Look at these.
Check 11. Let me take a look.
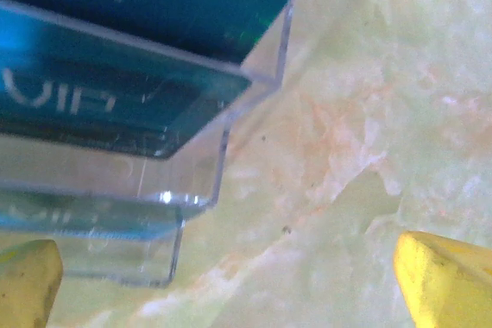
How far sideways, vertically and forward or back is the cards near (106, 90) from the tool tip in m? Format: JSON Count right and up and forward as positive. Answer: {"right_m": -0.024, "up_m": 0.050, "forward_m": -0.007}
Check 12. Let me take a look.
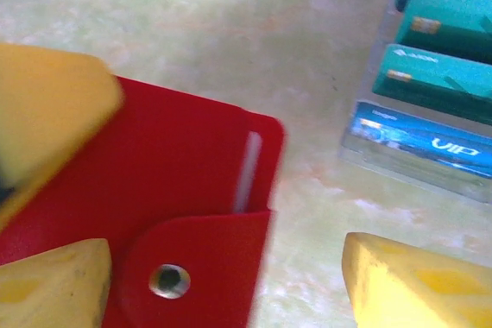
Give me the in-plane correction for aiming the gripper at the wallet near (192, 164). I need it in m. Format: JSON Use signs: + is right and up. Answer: {"right_m": -0.010, "up_m": 0.019}
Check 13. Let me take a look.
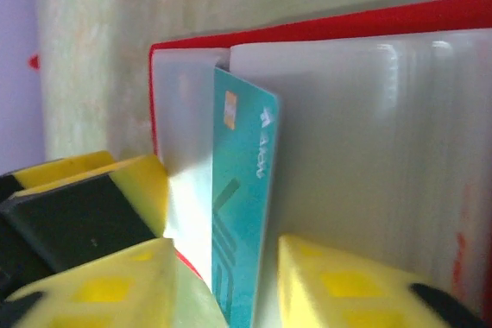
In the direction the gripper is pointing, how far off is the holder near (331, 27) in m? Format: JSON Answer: {"result_m": 0.024}
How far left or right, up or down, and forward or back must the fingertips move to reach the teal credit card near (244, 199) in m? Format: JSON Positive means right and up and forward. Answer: {"right_m": 0.006, "up_m": 0.007, "forward_m": 0.015}
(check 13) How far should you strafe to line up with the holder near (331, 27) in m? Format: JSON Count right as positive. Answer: {"right_m": 0.028}
